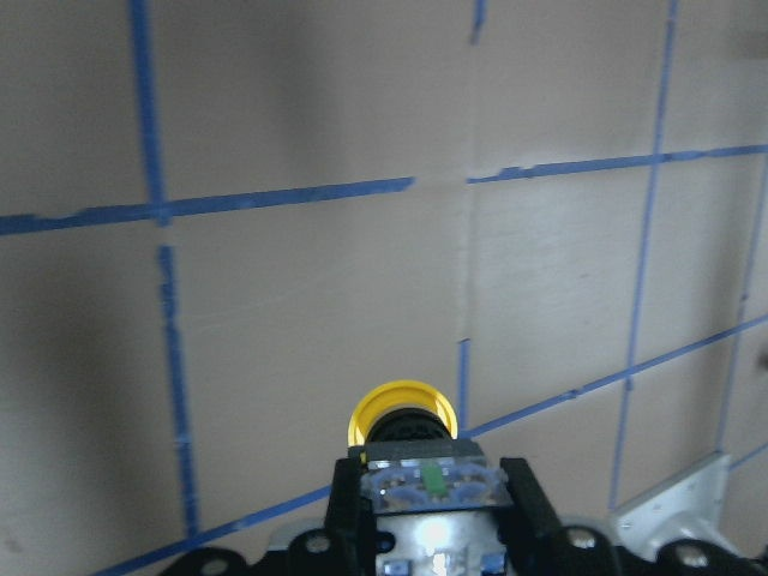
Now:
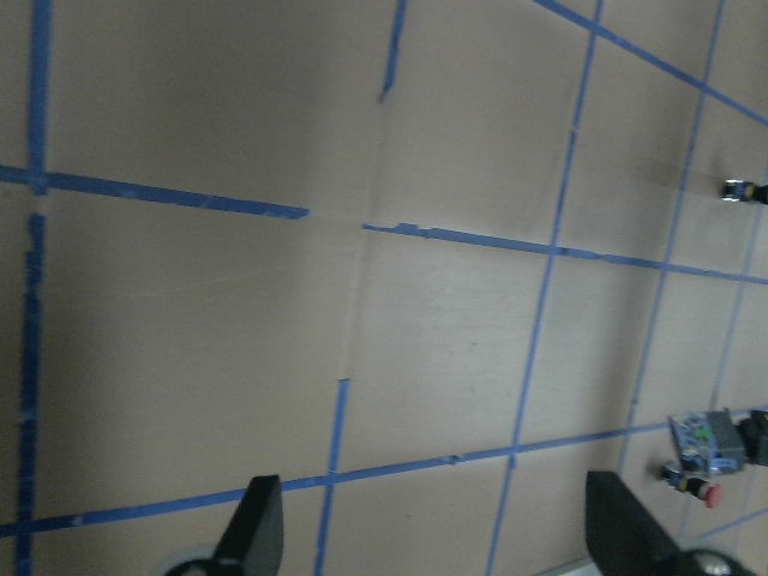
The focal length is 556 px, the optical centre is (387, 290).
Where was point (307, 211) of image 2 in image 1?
[412, 179]
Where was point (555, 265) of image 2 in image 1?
[659, 175]
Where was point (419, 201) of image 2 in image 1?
[519, 140]
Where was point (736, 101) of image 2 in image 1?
out of view
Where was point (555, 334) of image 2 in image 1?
[663, 247]
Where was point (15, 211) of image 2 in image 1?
[138, 247]
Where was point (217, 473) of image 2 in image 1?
hidden
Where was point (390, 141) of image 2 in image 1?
[484, 81]
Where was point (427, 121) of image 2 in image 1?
[519, 50]
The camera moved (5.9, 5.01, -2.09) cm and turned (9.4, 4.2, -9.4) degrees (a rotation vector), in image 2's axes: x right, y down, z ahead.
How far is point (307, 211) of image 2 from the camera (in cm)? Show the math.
Same point in image 1: (412, 179)
Lens distortion: small
Without the rotation = (412, 179) rotated by (-9.4, -4.2, 9.4) degrees = (381, 274)
Parallax in x = 381 − 307 = 74 px
Pixels from centre = 381 − 387 = -6 px
Depth = (focal length × move right − pixels from centre × move ahead) / parallax = (556 × 5.9 − (-6) × (-2.09)) / 74 = (3280.4 − 12.54) / 74 = 3267.86 / 74 = 44.2 cm
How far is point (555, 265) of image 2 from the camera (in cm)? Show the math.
Same point in image 1: (659, 175)
Lens distortion: small
Without the rotation = (659, 175) rotated by (-9.4, -4.2, 9.4) degrees = (614, 310)
Parallax in x = 614 − 555 = 59 px
Pixels from centre = 614 − 387 = 227 px
Depth = (focal length × move right − pixels from centre × move ahead) / parallax = (556 × 5.9 − 227 × (-2.09)) / 59 = (3280.4 − (-474.43)) / 59 = 3754.83 / 59 = 63.6 cm
